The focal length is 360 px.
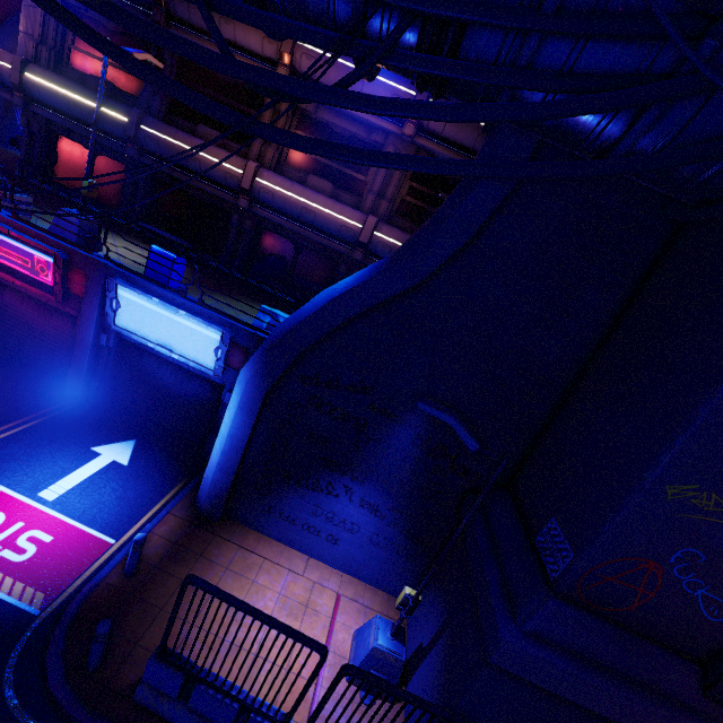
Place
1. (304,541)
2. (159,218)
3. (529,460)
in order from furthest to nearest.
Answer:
(159,218)
(304,541)
(529,460)

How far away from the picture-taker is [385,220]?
1450 centimetres

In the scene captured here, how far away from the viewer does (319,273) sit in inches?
627

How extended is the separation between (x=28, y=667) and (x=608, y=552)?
31.0 feet

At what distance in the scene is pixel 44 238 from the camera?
10.3 m

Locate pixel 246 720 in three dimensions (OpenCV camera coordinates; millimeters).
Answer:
(-1846, 5775, 5820)

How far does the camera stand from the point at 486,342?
7730mm

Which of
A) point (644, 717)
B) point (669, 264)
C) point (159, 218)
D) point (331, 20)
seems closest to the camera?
point (331, 20)

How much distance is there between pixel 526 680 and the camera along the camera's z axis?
566 centimetres

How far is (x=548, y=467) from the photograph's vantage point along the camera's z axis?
23.7 ft

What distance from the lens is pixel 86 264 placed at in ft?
33.9

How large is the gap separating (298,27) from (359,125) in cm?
1123

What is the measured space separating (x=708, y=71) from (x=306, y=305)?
260 inches

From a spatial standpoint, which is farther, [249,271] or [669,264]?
[249,271]

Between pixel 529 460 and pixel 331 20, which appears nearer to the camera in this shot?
pixel 331 20

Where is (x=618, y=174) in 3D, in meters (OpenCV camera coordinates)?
(2.81, -2.04, 3.95)

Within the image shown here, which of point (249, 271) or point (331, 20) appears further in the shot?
point (249, 271)

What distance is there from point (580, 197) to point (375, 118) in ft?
30.7

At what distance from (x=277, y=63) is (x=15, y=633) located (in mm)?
17395

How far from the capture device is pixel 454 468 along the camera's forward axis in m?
8.60

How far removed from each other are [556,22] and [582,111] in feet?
3.05

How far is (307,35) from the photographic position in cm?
418

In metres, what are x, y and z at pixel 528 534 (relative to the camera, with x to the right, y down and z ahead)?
(3.20, 3.33, 6.95)
